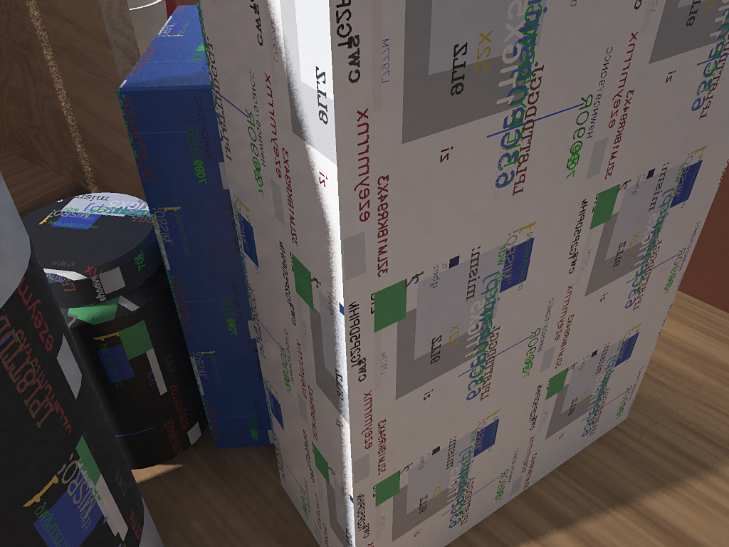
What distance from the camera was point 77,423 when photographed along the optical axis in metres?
0.159

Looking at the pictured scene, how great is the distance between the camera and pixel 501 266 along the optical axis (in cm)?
15.7

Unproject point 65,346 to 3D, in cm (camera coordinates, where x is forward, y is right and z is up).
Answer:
(15.5, -7.7, -1.9)

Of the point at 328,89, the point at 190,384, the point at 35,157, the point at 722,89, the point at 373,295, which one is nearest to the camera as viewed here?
the point at 328,89

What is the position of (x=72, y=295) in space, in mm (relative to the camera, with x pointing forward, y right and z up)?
(202, -98, -7)

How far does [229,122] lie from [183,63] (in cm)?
5.0

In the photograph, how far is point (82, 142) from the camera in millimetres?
409

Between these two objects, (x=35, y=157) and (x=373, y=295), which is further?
(x=35, y=157)

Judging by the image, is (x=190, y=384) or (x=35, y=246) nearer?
(x=35, y=246)

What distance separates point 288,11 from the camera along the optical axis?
0.104 m

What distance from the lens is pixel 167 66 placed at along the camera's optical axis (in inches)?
7.20

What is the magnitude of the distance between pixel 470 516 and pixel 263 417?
0.311 feet

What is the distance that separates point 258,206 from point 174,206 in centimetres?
5.3

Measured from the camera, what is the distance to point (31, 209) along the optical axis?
1.426 ft

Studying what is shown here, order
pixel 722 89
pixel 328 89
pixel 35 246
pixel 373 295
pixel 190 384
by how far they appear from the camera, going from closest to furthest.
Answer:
pixel 328 89 → pixel 373 295 → pixel 722 89 → pixel 35 246 → pixel 190 384

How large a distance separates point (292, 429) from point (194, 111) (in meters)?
0.109

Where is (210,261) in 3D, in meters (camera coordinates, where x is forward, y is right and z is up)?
(0.208, -0.053, 0.004)

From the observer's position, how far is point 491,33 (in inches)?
4.48

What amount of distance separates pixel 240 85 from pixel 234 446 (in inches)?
7.28

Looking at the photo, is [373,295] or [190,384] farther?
[190,384]

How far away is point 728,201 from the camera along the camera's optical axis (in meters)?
1.657

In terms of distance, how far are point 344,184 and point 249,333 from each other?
5.12 inches

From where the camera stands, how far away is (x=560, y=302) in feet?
0.611
